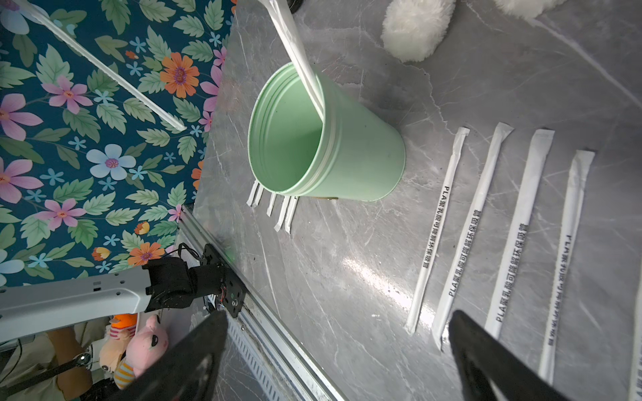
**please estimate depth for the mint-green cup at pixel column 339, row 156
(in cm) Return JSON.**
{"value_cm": 18.4}

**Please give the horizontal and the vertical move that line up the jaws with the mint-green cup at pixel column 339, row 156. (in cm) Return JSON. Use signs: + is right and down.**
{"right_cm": 0.6, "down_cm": -3.2}

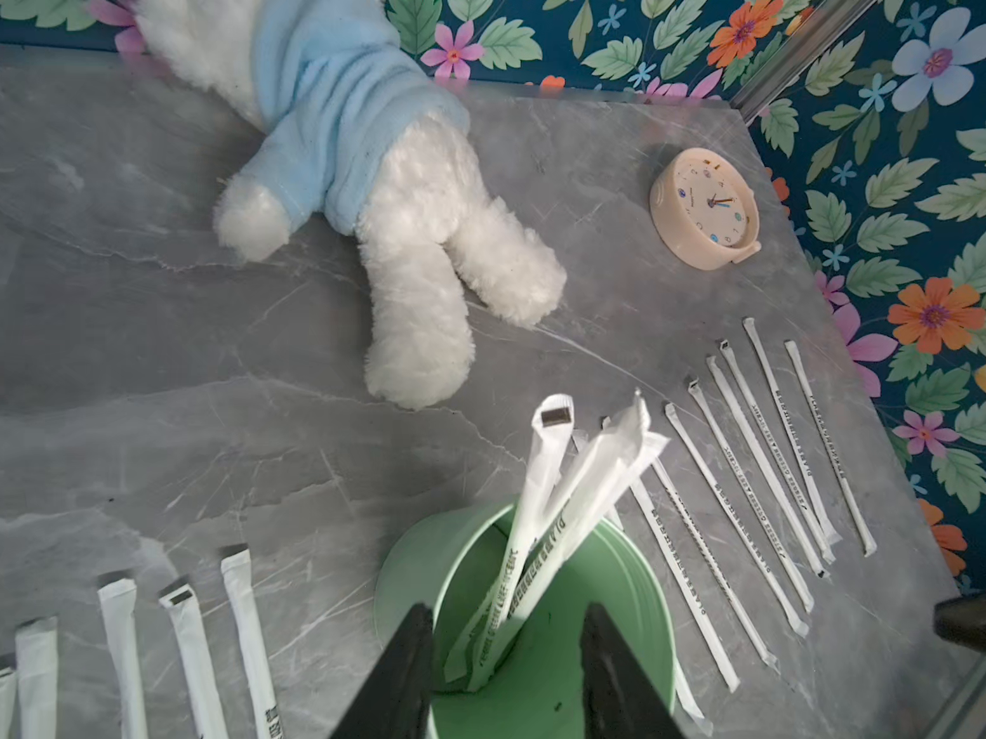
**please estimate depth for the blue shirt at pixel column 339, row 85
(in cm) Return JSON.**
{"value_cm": 25.0}

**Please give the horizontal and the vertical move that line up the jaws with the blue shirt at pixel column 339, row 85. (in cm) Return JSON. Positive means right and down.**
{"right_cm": -10.1, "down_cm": -12.1}

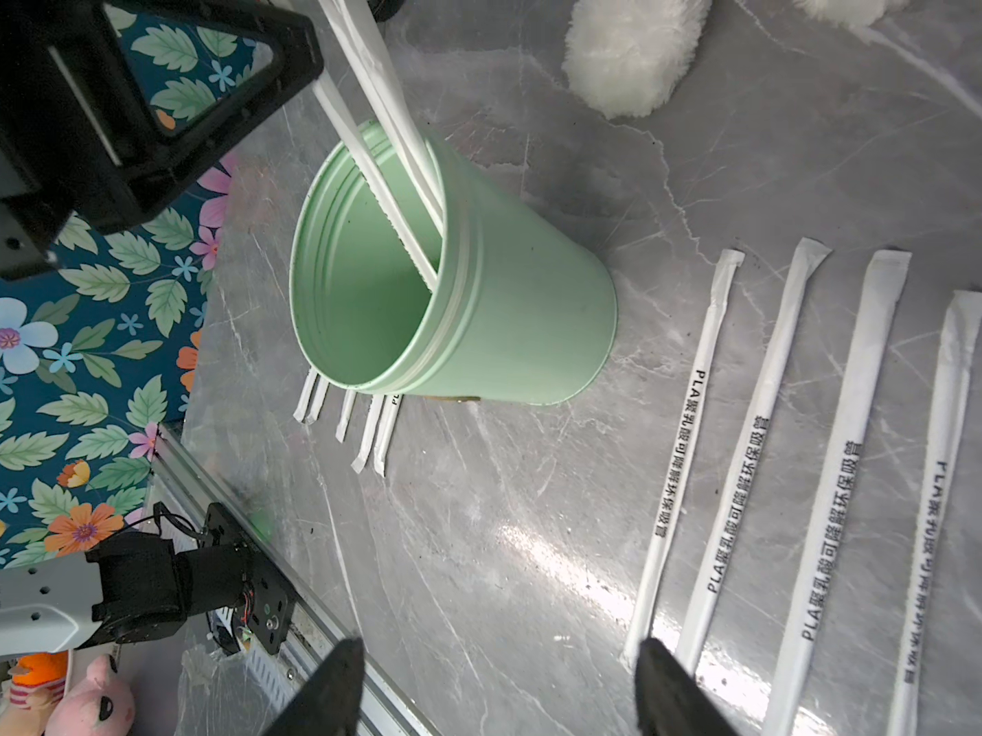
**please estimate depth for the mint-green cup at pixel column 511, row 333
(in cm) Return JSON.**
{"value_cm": 20.7}

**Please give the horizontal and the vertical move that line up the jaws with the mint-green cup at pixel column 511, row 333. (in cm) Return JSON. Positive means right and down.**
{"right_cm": 1.1, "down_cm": -2.1}

